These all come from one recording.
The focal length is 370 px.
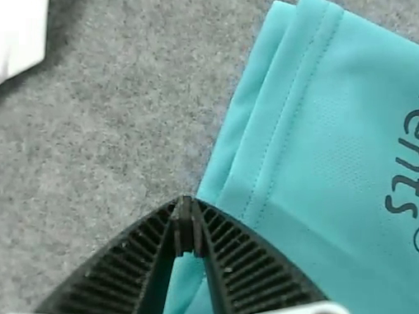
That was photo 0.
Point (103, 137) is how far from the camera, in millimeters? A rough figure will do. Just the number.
156
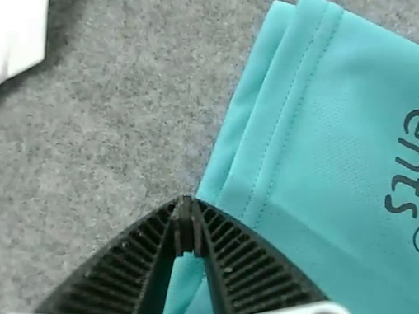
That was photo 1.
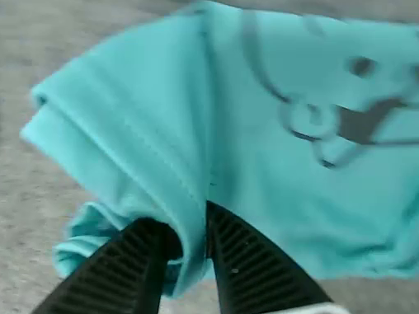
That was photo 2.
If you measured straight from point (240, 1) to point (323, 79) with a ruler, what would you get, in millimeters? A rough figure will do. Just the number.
45
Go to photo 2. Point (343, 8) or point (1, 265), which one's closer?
point (343, 8)
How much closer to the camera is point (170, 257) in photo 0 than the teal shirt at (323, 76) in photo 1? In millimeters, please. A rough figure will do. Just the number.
27
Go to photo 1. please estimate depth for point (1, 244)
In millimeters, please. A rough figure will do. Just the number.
153
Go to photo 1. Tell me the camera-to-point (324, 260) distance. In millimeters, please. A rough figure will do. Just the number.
142
